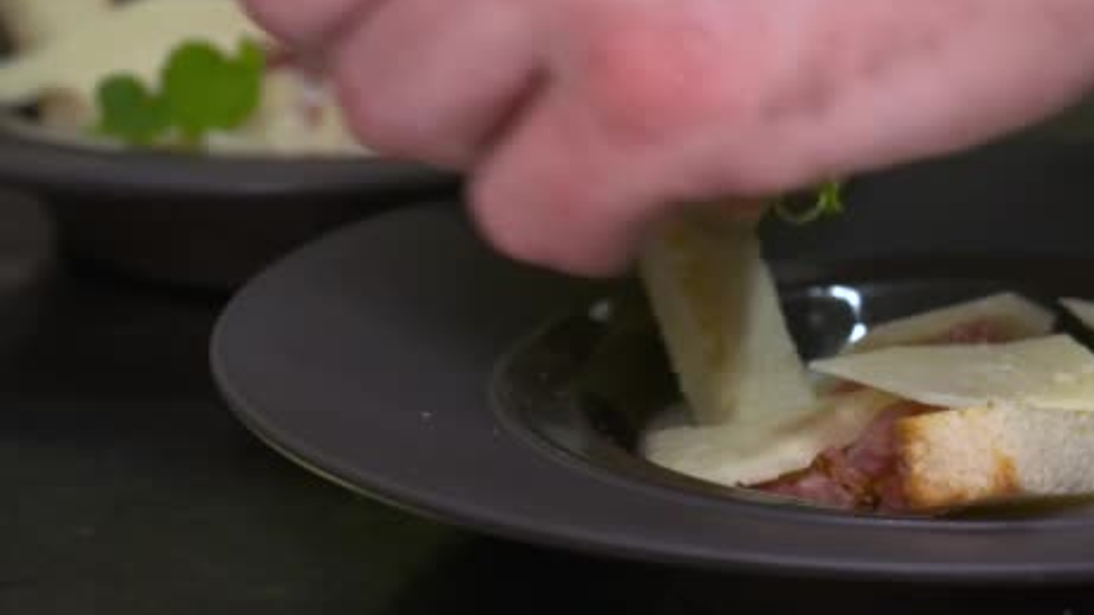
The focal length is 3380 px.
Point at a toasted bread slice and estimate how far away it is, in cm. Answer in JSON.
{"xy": [1073, 452], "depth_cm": 55.0}
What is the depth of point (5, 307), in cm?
70.2
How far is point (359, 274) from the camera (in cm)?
63.0
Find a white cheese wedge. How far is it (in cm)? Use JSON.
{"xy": [988, 373], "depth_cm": 58.2}
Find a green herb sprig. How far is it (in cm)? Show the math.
Location: (183, 96)
Endpoints: (96, 124), (262, 72)
Apparent size = sqrt((262 - 96)^2 + (124 - 72)^2) = 174 px
Actual size ≈ 3.9 cm
Distance = focal length * actual size / apparent size = 3380 * 3.9 / 174 = 75.8 cm
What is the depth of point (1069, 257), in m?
0.67
